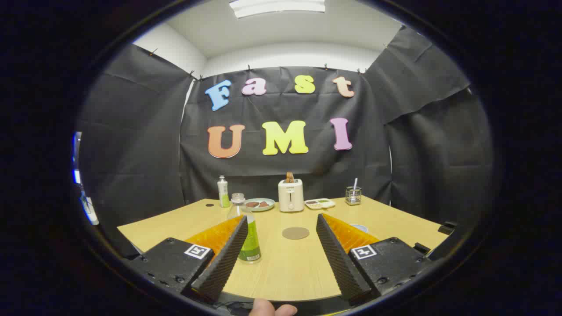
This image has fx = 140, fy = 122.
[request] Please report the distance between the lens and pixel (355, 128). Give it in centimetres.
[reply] 102.2 cm
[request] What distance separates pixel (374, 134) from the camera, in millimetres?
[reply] 1002 mm
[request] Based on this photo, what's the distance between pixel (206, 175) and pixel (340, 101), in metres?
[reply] 1.288 m
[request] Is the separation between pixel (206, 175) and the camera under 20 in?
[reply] Nope
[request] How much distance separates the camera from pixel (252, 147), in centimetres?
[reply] 102.1 cm
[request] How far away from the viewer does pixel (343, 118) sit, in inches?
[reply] 40.9 in
